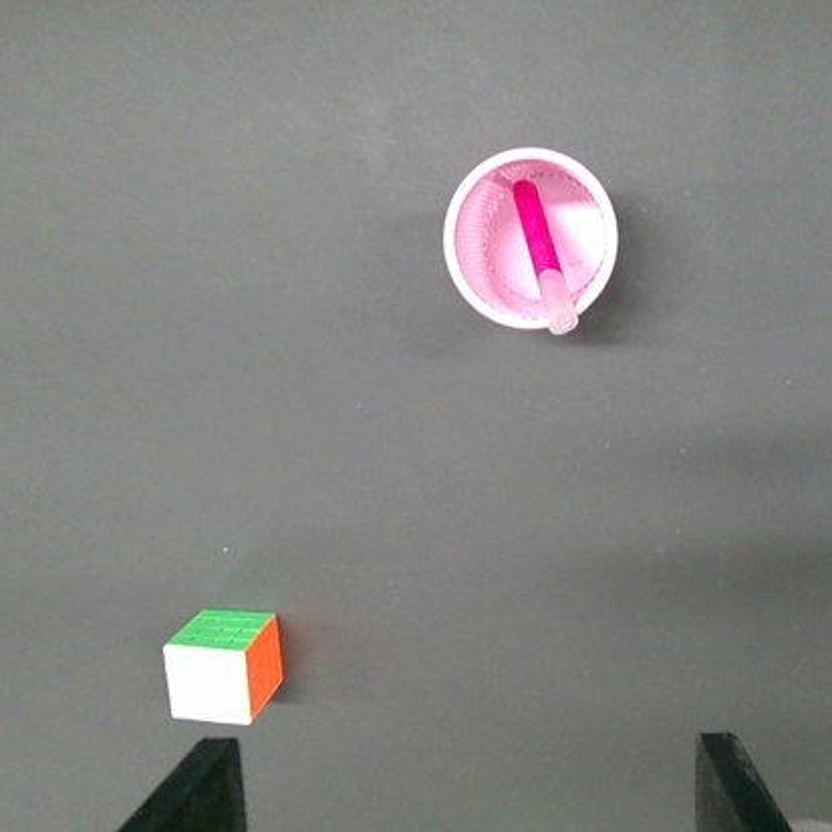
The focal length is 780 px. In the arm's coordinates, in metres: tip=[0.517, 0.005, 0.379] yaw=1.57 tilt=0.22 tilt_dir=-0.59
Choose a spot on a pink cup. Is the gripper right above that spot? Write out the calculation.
Pink cup: pixel (472, 216)
Where the gripper would land: (574, 434)
Error right in the picture ≈ -0.054 m
Error up in the picture ≈ 0.137 m
Picture right, in the arm's axes = (cos(yaw), sin(yaw)) = (cos(1.57), sin(1.57)) = (0.001, 1.000)
Picture up, in the arm's axes = (-sin(yaw), cos(yaw)) = (-1.000, 0.001)
Move = error right × picture right + error up × picture up = -0.054 × (0.001, 1.000) + 0.137 × (-1.000, 0.001) = (-0.137, -0.054) m
Target = tip + move = (0.517, 0.005) + (-0.137, -0.054) = (0.380, -0.049) m
Length of the move = √((-0.137)² + (-0.054)²) = 0.147 m
Lined up (within 0.02 m)? 0.147 ≥ 0.02, so no
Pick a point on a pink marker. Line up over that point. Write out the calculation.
Pink marker: pixel (559, 303)
Where the gripper would land: (574, 434)
Error right in the picture ≈ -0.002 m
Error up in the picture ≈ 0.090 m
Picture right, in the arm's axes = (cos(yaw), sin(yaw)) = (cos(1.57), sin(1.57)) = (0.001, 1.000)
Picture up, in the arm's axes = (-sin(yaw), cos(yaw)) = (-1.000, 0.001)
Move = error right × picture right + error up × picture up = -0.002 × (0.001, 1.000) + 0.090 × (-1.000, 0.001) = (-0.090, -0.002) m
Target = tip + move = (0.517, 0.005) + (-0.090, -0.002) = (0.427, 0.003) m
Length of the move = √((-0.090)² + (-0.002)²) = 0.090 m
Lined up already (within 0.02 m)? 0.090 ≥ 0.02, so no
